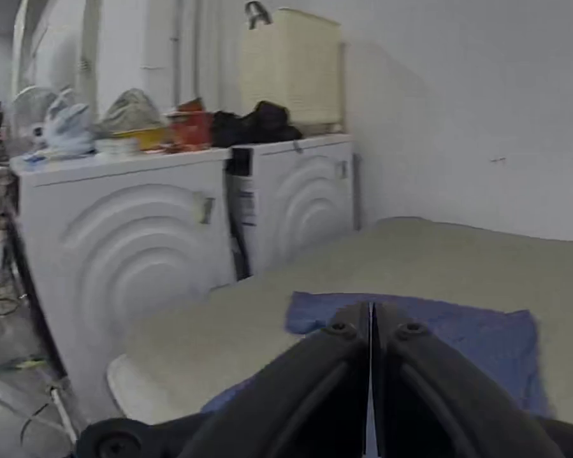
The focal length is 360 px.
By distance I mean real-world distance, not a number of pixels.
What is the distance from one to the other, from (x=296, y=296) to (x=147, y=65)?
5.031 feet

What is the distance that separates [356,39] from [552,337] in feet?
4.12

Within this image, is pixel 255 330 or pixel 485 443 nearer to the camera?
pixel 485 443

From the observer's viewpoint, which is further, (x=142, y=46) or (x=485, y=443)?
(x=142, y=46)

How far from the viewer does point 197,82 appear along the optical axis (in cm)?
176.0

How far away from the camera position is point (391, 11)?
46.24 inches

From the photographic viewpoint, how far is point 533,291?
0.65 metres

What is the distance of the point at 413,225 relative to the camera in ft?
3.88

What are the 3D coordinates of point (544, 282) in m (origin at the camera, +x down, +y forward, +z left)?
(0.149, 0.678, -0.569)

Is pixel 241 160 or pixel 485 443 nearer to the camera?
pixel 485 443

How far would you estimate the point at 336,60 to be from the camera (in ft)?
4.47

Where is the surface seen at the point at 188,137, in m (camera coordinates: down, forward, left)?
(-0.267, 1.077, 0.307)

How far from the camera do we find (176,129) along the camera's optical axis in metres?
1.09

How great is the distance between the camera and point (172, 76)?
69.94 inches

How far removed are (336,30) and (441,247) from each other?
0.98 m

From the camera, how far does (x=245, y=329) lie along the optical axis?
673 millimetres

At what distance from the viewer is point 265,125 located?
1193 millimetres

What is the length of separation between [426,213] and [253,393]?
137.9cm

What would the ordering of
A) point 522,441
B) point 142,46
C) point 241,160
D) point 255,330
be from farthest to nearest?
point 142,46 > point 241,160 > point 255,330 > point 522,441

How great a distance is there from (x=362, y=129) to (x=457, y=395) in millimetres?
1409

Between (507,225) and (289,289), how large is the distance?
2.708 ft

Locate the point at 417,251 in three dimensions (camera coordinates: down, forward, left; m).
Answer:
(0.071, 0.958, -0.357)

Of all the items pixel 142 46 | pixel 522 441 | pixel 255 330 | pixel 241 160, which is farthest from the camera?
pixel 142 46
